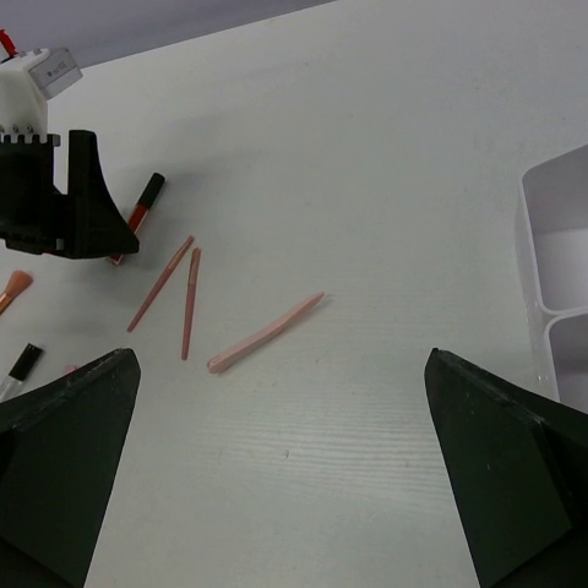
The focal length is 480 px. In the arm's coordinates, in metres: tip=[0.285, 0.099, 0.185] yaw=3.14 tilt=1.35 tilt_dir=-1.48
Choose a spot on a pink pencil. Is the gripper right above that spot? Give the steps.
Pink pencil: pixel (224, 360)
Going straight down, the gripper lands at: (391, 452)
Offset right in the image ≈ -0.119 m
Offset up in the image ≈ 0.074 m
Image right, in the arm's axes = (cos(yaw), sin(yaw)) = (cos(3.14), sin(3.14)) = (-1.000, 0.002)
Image up, in the arm's axes = (-sin(yaw), cos(yaw)) = (-0.002, -1.000)
Move = offset right · image right + offset up · image up = -0.119 · (-1.000, 0.002) + 0.074 · (-0.002, -1.000) = (0.119, -0.074) m
New position = tip + move = (0.285, 0.099) + (0.119, -0.074) = (0.404, 0.025) m
Distance to move = √(0.119² + (-0.074)²) = 0.140 m
Lined up (within 0.02 m)? 0.140 ≥ 0.02, so no
